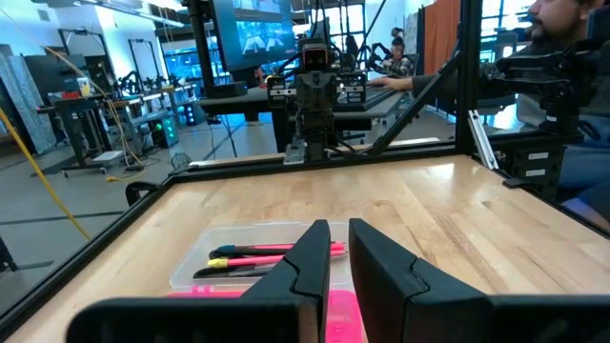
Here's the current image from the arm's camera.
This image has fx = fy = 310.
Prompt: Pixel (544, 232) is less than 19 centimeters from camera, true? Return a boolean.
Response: false

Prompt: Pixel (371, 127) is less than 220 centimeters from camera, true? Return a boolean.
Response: true

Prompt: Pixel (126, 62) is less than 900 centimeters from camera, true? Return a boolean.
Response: true

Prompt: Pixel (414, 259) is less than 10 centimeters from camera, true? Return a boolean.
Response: true

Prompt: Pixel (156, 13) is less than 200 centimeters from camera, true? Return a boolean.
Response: false

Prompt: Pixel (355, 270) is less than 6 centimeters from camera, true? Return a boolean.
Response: false

